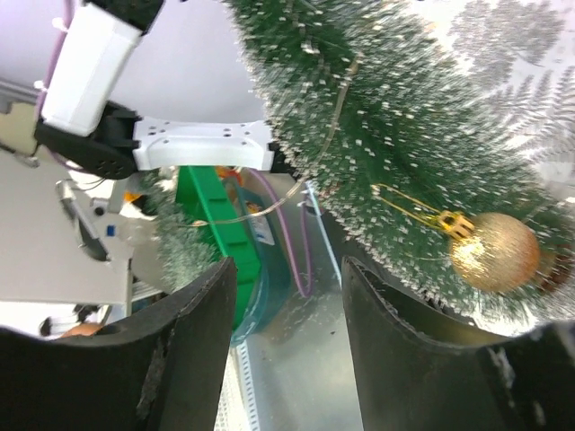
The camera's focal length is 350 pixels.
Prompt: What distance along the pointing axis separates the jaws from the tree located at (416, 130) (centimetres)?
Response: Estimated 4.5 centimetres.

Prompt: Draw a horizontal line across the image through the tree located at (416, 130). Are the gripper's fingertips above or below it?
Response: In the image, the gripper's fingertips are below the tree located at (416, 130).

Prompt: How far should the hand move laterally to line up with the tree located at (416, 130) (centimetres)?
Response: 5.6 centimetres to the right.

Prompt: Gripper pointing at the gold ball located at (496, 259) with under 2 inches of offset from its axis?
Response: no

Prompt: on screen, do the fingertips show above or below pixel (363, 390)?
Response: In the shot, the fingertips are above pixel (363, 390).

